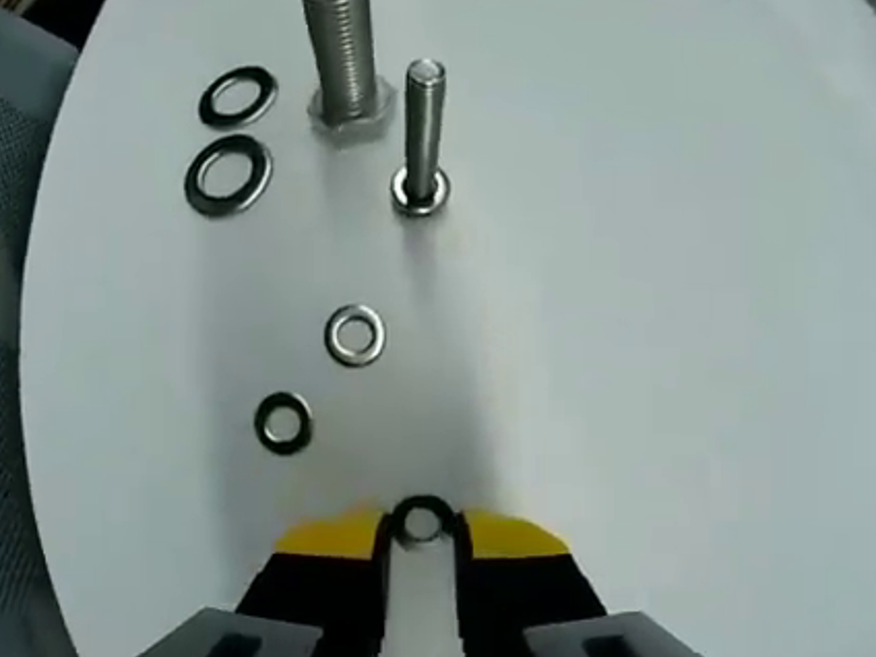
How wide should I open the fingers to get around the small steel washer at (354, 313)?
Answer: 2.0 centimetres
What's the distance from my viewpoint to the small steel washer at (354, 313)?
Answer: 14.3 centimetres
